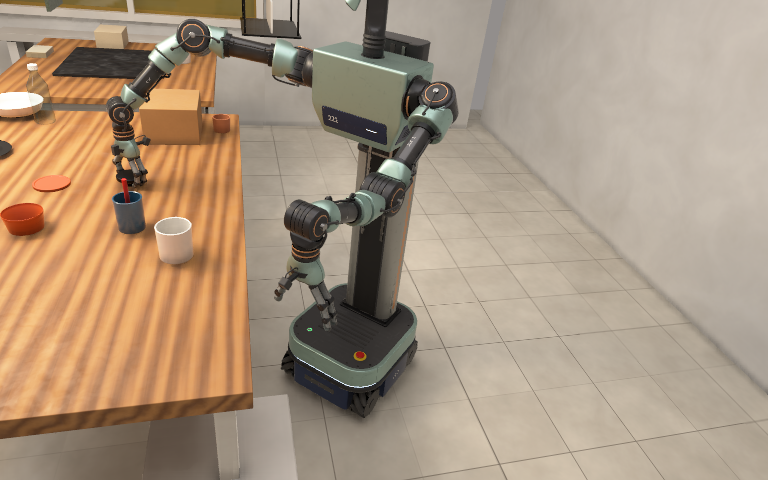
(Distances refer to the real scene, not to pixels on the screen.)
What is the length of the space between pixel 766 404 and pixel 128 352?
260.2 centimetres

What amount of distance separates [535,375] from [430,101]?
4.795 feet

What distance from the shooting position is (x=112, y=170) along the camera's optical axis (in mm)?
1774

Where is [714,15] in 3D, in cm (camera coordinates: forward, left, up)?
(256.5, -162.1, 110.1)

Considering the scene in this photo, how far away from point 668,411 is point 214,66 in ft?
9.209

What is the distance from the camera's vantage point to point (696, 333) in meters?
2.701

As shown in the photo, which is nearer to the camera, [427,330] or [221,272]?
[221,272]

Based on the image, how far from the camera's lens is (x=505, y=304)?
2.730m

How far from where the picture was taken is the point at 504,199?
376.2 cm

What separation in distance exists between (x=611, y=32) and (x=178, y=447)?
329.9cm

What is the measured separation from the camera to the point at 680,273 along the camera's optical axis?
282.9cm

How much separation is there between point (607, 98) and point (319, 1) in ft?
7.351

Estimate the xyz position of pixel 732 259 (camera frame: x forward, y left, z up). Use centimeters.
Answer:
(252.5, -168.2, -9.4)

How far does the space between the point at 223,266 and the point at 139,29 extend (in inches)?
126.76

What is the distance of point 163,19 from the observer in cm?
380.4

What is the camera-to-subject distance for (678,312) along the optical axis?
2838 mm

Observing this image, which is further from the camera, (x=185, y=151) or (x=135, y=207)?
(x=185, y=151)

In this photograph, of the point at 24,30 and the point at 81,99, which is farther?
the point at 24,30

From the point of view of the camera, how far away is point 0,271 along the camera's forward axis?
1280 mm

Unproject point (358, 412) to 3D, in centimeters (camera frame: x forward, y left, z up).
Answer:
(199.0, 9.7, -65.6)

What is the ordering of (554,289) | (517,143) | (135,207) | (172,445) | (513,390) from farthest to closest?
(517,143)
(554,289)
(513,390)
(135,207)
(172,445)

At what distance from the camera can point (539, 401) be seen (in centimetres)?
219.8

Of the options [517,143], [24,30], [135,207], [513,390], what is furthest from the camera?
[517,143]
